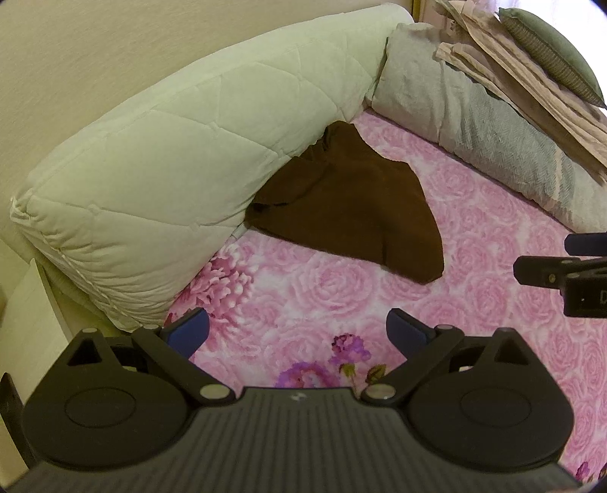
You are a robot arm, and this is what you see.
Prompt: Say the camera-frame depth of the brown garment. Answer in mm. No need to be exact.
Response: 534 millimeters

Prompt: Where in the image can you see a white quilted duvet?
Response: column 171, row 159

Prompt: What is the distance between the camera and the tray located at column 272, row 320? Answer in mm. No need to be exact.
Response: no tray in view

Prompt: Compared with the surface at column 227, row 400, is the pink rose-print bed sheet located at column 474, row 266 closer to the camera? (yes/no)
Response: no

